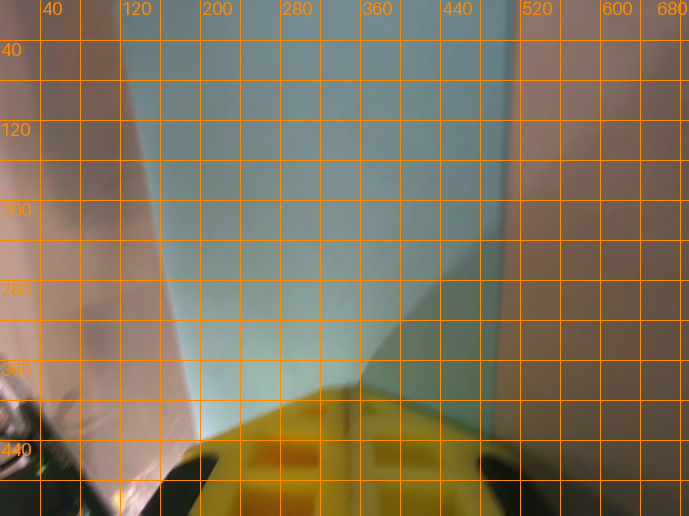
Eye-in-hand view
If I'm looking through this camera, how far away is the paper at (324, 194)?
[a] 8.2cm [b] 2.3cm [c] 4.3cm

[a]

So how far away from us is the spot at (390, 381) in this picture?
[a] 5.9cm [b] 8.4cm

[b]

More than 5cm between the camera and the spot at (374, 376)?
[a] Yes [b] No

[a]

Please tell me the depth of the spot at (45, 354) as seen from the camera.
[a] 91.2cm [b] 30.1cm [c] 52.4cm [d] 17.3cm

[b]

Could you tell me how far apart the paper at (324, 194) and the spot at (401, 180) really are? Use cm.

1.8cm

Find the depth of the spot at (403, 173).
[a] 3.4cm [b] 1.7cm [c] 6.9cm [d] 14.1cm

[c]

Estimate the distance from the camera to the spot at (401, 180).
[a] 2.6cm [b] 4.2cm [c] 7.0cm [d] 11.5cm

[c]

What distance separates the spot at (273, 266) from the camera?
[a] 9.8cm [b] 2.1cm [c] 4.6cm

[a]

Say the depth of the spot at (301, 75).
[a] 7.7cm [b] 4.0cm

[a]

